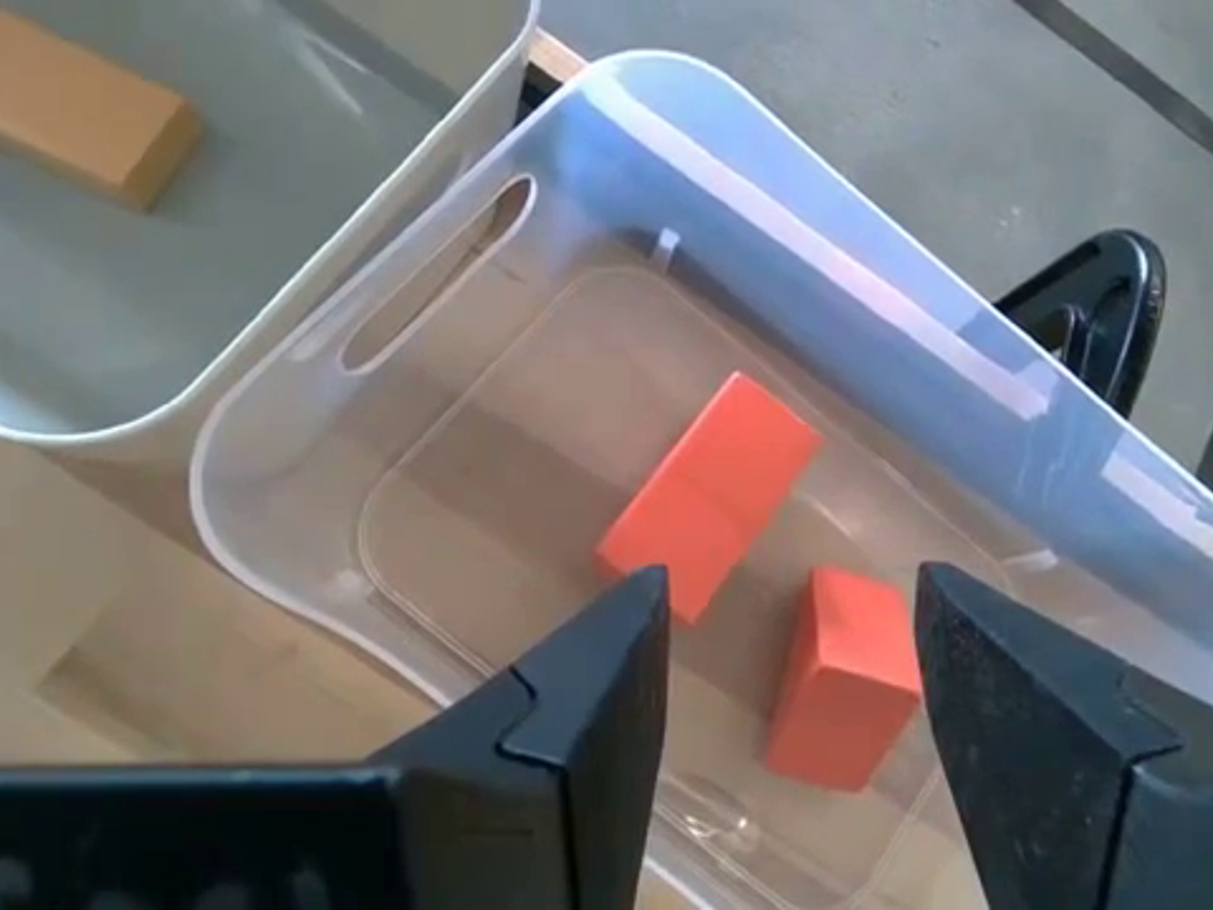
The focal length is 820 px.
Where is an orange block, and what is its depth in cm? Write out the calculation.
Position in the image: (850, 691)
Edges: (828, 787), (876, 583)
Apparent size = sqrt((876 - 828)^2 + (787 - 583)^2) = 210 px
Actual size: about 5.7 cm
Depth = focal length * actual size / apparent size = 820 * 5.7 / 210 = 22.3 cm
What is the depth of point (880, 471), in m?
0.250
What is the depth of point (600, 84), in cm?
17.0
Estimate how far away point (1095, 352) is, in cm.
24.8
